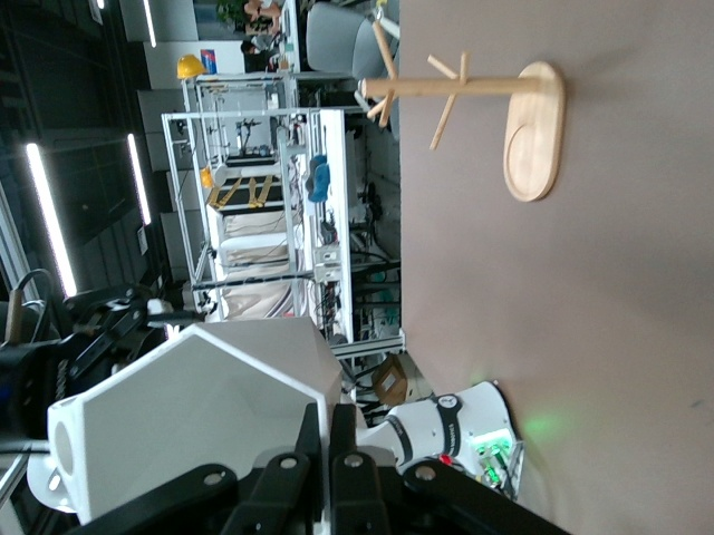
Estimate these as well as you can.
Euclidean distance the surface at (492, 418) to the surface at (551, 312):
29.9 centimeters
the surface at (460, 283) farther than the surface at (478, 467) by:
18.3 centimeters
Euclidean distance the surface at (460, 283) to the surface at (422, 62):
60.1 centimeters
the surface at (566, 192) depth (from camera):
66.9 centimeters
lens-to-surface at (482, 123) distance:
89.2 centimeters
